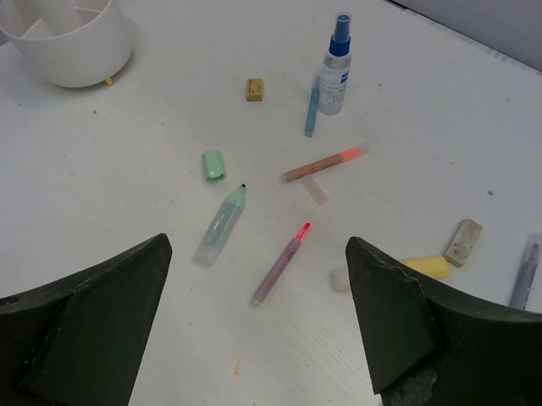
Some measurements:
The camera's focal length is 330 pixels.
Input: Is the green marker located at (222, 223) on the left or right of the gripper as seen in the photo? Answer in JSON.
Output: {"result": "left"}
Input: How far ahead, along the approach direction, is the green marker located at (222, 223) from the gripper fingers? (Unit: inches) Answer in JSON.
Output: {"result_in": 5.4}
